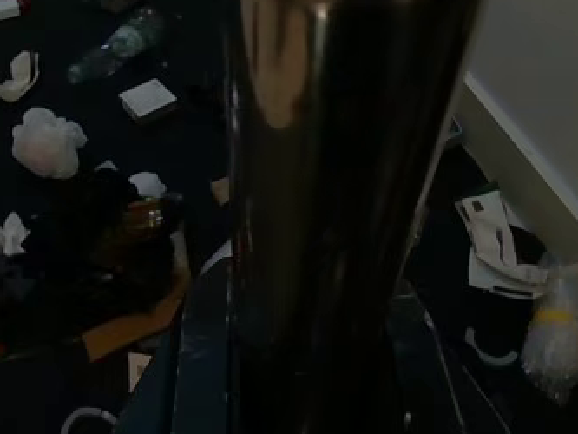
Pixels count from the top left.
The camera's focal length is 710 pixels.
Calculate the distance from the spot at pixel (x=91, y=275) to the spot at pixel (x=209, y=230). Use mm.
~171 mm
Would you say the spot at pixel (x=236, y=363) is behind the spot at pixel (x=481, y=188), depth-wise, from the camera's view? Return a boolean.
false
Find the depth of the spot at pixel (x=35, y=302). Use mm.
~825 mm
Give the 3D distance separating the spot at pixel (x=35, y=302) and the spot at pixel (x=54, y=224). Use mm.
~122 mm
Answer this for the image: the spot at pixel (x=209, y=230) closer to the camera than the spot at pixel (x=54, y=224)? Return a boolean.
false
